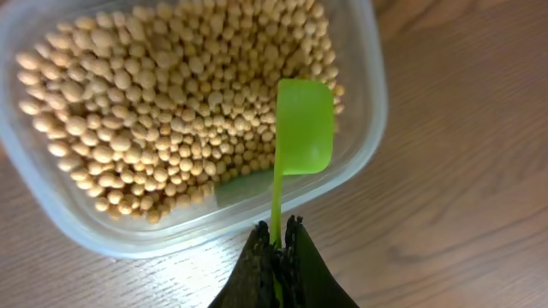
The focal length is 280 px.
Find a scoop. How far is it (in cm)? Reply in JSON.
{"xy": [305, 118], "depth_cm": 11.1}
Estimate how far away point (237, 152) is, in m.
0.150
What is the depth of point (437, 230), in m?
0.270
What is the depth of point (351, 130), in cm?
14.6
